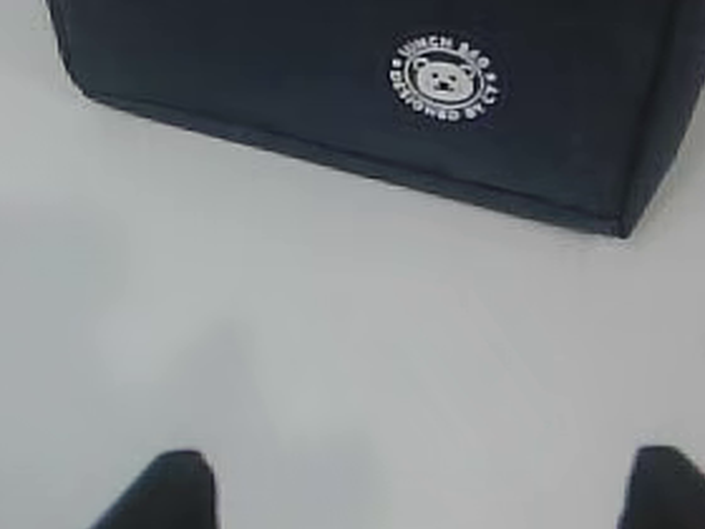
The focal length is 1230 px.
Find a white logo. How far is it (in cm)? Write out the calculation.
Location: (439, 76)
Edges: (391, 78), (497, 78)
Size in the image = 497 - 391 = 106 px
Real size ~ 3.5 cm
Distance = focal length * real size / size in the image = 1230 * 3.5 / 106 = 40.6 cm
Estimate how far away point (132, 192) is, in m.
0.446
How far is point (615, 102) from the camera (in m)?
0.378
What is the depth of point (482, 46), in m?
0.374
